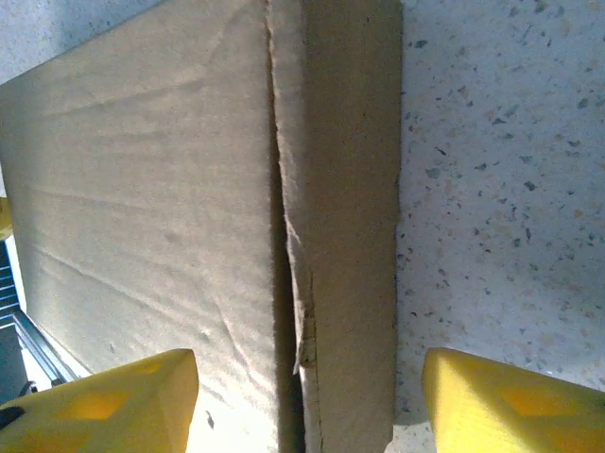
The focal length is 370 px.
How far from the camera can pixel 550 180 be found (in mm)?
97

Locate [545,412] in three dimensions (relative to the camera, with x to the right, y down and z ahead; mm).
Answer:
(43, 32, 65)

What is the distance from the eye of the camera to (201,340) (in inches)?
5.08

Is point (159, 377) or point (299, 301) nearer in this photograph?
point (159, 377)

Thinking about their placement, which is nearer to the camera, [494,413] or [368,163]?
[494,413]

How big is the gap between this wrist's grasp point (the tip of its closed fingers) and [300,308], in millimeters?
15

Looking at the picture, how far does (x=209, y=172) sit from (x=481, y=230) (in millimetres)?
84

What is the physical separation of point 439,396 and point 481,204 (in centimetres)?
5.7

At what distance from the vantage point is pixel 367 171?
106 mm

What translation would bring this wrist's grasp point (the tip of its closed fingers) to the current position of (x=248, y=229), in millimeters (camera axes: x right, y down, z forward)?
(-17, -35, 8)

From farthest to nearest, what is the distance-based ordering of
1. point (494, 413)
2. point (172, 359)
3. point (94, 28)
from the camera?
point (94, 28), point (172, 359), point (494, 413)

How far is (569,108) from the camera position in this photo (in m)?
0.091

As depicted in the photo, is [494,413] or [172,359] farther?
[172,359]

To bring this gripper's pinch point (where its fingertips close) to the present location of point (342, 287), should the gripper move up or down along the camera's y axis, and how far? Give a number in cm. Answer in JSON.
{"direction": "up", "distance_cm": 1.9}

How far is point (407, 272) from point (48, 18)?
328 mm

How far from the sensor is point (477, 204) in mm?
111

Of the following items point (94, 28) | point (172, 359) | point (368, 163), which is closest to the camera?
point (172, 359)

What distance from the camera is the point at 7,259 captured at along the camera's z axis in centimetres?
62.2

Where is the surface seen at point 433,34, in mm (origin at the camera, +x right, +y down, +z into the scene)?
(38, -58, 108)

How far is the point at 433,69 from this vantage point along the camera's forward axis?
110 mm

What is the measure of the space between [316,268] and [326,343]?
0.023m

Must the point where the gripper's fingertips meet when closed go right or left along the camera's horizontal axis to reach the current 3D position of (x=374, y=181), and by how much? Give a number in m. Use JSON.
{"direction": "right", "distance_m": 0.020}

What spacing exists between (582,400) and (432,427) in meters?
0.035

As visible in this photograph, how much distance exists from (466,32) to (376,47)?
0.026 m

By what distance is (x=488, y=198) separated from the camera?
4.27 inches

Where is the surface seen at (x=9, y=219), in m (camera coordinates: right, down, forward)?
(-0.232, -0.009, 0.288)

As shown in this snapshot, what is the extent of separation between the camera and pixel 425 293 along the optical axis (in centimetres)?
12.8
